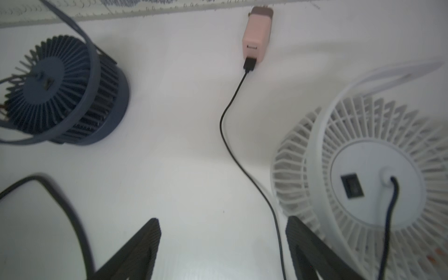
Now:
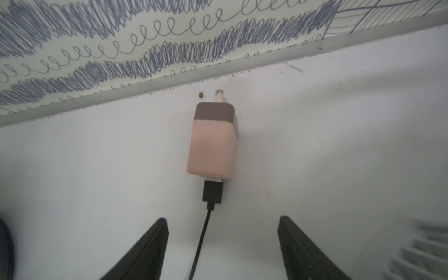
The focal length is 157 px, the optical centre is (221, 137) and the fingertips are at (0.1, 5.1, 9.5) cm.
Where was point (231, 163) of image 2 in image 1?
[266, 41]
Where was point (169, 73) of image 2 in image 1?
[227, 1]
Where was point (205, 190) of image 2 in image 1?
[245, 62]
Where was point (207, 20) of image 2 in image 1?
out of view
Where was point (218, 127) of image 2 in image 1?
[263, 19]
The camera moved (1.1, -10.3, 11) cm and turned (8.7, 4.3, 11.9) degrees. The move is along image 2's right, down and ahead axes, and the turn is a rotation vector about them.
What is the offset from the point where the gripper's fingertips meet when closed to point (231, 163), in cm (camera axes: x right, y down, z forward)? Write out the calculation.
Same point in image 1: (266, 41)
Lens distortion: small, but non-square pixels can throw off triangulation
Depth by eye: about 10.6 cm
Right of the camera: about 0.6 cm
Down from the camera: about 1.6 cm
Offset = (right, down, depth) - fingertips = (0.6, 1.6, 10.6) - (0.1, 5.1, 9.5) = (0.5, -3.5, 1.1) cm
If I closed now, would that point be between the fingertips? no
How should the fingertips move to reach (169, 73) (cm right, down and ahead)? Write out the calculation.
Same point in image 1: (227, 1)
Lens distortion: small, but non-square pixels can throw off triangulation
Depth by eye: about 19.8 cm
Right of the camera: about -6.6 cm
Down from the camera: about -7.5 cm
Offset = (right, down, depth) - fingertips = (-6.6, -7.5, 19.8) - (0.1, 5.1, 9.5) = (-6.7, -12.6, 10.3) cm
If I closed now, would that point be between the fingertips? no
